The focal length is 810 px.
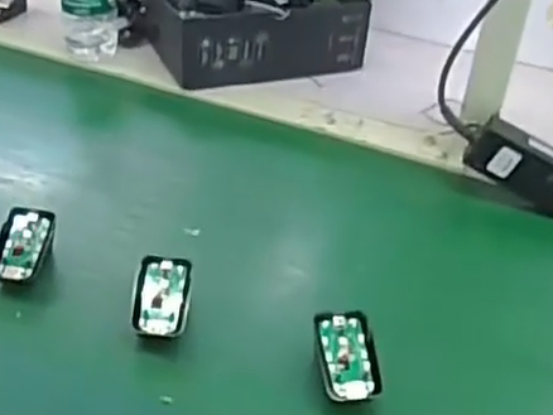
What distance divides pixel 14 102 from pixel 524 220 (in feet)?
2.137

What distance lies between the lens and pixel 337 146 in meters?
0.926

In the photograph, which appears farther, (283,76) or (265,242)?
(283,76)

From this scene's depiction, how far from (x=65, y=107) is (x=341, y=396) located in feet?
1.974

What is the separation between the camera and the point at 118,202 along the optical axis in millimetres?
760

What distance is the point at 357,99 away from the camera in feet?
3.159

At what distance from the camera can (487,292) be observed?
0.747m

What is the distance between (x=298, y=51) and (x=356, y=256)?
30.6 centimetres

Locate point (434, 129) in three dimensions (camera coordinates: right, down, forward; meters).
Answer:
(0.172, -0.086, 0.893)

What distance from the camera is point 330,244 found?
2.477ft

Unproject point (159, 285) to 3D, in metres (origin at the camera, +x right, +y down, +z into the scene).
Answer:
(-0.093, 0.063, 0.644)

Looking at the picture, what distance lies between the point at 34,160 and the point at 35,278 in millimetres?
191

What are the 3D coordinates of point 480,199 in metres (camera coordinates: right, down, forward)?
(0.211, -0.009, 0.861)

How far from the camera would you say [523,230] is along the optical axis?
0.827 metres

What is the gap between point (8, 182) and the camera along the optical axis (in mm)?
760

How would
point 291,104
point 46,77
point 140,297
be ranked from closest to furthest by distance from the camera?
point 140,297 < point 291,104 < point 46,77

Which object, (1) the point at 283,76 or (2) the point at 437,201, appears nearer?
(2) the point at 437,201

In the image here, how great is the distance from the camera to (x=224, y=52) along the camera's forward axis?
0.916m

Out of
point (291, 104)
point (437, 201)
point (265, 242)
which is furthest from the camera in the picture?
point (291, 104)

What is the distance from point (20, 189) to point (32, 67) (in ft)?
1.364

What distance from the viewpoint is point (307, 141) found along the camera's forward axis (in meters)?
0.934

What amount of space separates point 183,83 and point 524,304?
1.421 feet
